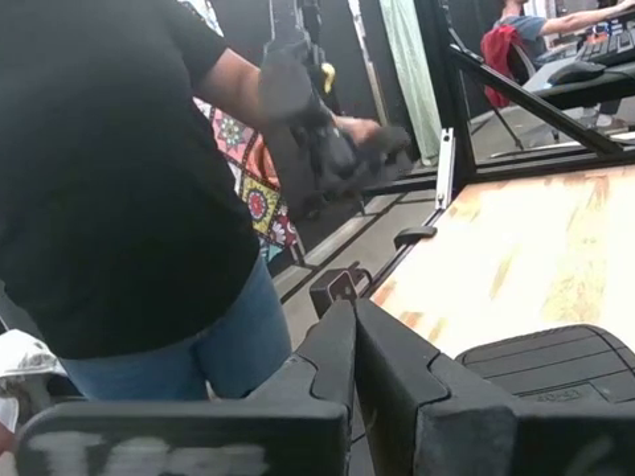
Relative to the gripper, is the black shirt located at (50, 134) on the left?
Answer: yes
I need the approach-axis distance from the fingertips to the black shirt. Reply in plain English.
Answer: About 34.2cm along the axis.
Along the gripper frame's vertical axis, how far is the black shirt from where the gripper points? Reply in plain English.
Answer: 0.6cm up relative to the gripper axis.
